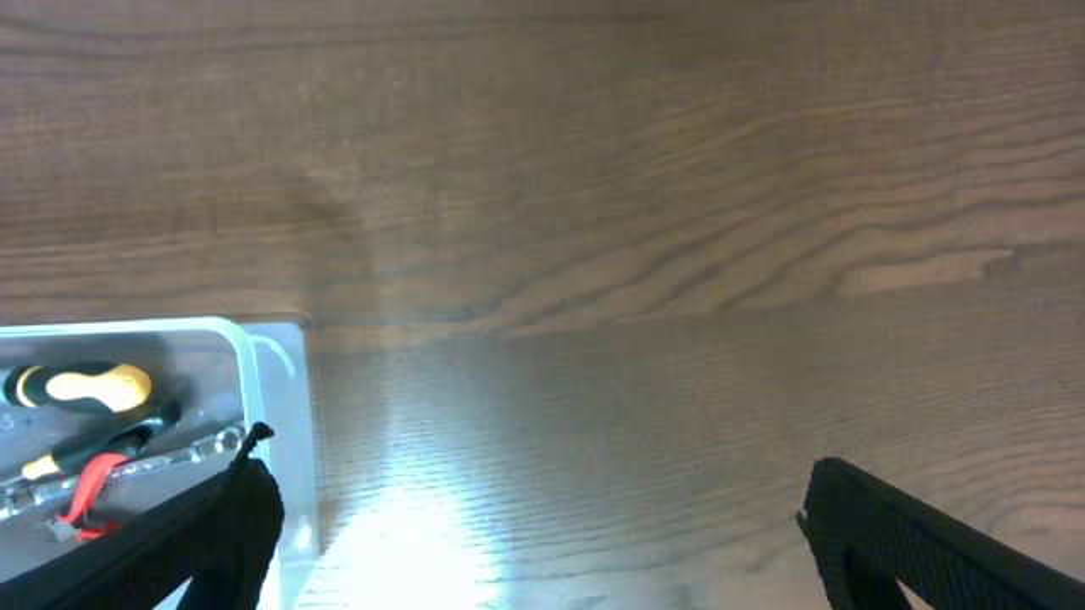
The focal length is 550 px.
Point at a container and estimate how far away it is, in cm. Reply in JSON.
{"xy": [221, 363], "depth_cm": 34.8}
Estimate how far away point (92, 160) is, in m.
0.339
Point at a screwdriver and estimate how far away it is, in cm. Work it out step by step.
Pixel: (95, 388)
Opposite edges: (77, 363), (77, 410)
Size in the image = 410 - 363 = 47 px
Physical size ≈ 2.9 cm
Distance = focal length · physical size / size in the image = 550 · 2.9 / 47 = 33.9 cm
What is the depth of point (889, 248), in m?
0.360
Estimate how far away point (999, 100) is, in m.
0.358
